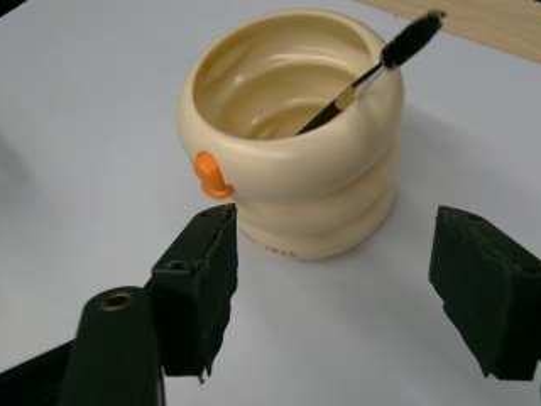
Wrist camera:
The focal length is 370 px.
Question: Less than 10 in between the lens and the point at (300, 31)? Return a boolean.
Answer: true

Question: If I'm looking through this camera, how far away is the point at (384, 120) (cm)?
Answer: That's 14.1 cm.

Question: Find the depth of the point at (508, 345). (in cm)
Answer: That's 6.9 cm.

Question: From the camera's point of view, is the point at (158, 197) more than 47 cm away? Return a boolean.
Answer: false

